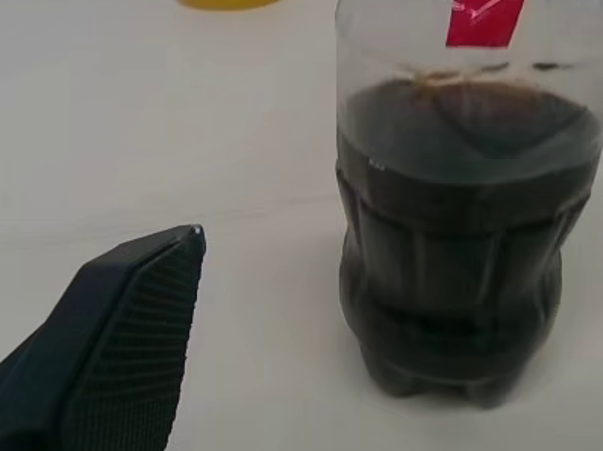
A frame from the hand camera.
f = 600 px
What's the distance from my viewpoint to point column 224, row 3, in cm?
The camera is 42.9 cm from point column 224, row 3.
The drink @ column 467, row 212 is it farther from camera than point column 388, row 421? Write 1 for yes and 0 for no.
0
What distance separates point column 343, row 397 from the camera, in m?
Roughly 0.171 m.
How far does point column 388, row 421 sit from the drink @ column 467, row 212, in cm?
I get 7.3 cm.
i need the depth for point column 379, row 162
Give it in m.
It's 0.122 m away.
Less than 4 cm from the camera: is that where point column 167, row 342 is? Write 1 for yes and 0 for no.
0
